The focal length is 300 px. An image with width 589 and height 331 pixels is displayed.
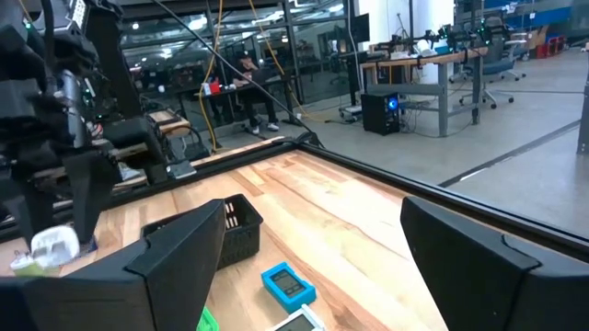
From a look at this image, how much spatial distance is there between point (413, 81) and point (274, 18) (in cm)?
220.4

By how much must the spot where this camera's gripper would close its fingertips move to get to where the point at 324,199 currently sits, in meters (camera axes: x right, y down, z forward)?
(0.046, 0.043, 0.437)

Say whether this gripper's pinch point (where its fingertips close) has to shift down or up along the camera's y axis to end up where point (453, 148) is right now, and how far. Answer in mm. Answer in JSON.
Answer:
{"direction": "up", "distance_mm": 180}

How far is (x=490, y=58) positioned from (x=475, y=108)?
2.154 ft

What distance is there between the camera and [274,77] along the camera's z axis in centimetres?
432.4

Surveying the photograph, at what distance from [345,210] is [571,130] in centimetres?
354.8

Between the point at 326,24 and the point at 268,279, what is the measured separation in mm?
4759

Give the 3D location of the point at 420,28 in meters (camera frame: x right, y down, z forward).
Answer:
(1.581, -1.698, 3.714)

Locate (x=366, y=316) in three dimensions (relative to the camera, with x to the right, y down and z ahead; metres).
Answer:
(0.073, 0.150, 0.295)

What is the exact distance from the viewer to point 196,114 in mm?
4220

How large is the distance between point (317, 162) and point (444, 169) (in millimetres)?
2161

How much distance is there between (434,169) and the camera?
8.355 feet

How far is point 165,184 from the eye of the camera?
0.713 metres

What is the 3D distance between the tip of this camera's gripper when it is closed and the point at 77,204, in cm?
25.4

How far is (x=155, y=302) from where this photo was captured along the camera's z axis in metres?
0.063

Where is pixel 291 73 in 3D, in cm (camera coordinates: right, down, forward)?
(-3.1, -138.9, 453.2)

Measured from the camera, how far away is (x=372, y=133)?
3728 mm

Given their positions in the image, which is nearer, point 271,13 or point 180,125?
point 180,125

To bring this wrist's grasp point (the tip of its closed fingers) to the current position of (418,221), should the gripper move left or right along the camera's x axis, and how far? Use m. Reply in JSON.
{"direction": "right", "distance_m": 0.029}

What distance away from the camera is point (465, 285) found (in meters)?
0.075

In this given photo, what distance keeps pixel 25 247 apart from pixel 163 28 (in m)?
4.306

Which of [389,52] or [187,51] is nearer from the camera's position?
[389,52]

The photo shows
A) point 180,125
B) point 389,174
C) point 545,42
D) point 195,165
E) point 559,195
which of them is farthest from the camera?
point 545,42

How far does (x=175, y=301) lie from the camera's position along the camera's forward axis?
0.071m

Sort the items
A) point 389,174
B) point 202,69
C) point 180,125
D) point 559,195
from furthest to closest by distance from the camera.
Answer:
1. point 202,69
2. point 559,195
3. point 180,125
4. point 389,174

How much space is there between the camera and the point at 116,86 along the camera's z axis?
23.37 inches

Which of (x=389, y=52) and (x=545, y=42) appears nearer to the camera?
(x=389, y=52)
